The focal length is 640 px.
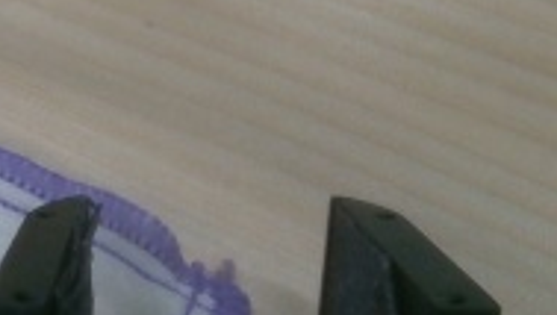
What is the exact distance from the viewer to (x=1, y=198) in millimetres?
129

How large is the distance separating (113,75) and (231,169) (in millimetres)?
36

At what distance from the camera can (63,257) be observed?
7.6 cm

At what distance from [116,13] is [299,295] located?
8.1 cm

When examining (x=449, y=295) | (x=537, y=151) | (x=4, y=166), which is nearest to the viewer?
(x=449, y=295)

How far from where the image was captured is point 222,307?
127 mm

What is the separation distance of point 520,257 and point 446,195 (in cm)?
1.9

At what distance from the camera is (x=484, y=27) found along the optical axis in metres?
0.168

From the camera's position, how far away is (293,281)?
0.434 ft

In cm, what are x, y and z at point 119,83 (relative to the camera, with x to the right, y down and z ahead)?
(-3.7, -1.7, 14.7)

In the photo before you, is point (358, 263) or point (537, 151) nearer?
point (358, 263)

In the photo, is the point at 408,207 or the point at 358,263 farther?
the point at 408,207

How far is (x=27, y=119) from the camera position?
0.139m

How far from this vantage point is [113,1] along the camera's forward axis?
6.19 inches

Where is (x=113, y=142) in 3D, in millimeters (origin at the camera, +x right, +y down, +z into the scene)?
(-37, -3, 140)

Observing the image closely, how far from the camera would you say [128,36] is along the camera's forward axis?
15.3 centimetres

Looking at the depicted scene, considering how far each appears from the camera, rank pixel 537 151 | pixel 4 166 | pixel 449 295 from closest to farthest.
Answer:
pixel 449 295 < pixel 4 166 < pixel 537 151

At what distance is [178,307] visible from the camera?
126 mm

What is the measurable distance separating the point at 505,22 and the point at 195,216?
0.296 feet

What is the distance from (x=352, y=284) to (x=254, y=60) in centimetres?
7.6

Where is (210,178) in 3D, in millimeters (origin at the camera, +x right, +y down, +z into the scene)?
(-15, 5, 140)

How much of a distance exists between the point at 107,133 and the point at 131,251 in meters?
0.029
